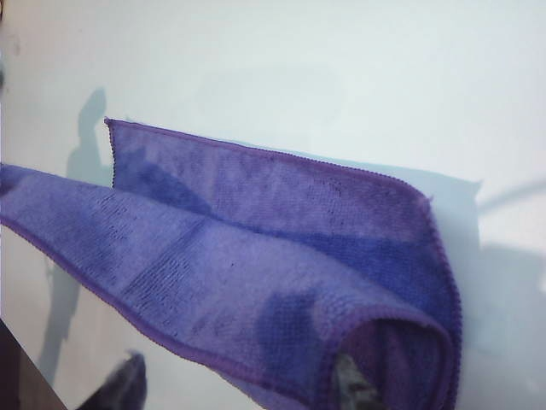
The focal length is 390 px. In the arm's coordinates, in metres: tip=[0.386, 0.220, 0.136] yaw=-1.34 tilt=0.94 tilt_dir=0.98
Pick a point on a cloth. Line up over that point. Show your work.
Cloth: at (207, 207)
Spot straight below the gripper: (402, 310)
Error right in the image ~ -0.132 m
Error up in the image ~ 0.047 m
Image right, in the arm's axes = (cos(yaw), sin(yaw)) = (cos(-1.34), sin(-1.34)) = (0.229, -0.973)
Image up, in the arm's axes = (-sin(yaw), cos(yaw)) = (0.973, 0.229)
Move = error right * image right + error up * image up = -0.132 * (0.229, -0.973) + 0.047 * (0.973, 0.229) = (0.016, 0.139) m
Target = tip + move = (0.386, 0.220) + (0.016, 0.139) = (0.402, 0.359) m
Length of the move = sqrt(0.016**2 + 0.139**2) = 0.140 m
Lined up to begin with (within 0.02 m)? 0.140 >= 0.02, so no
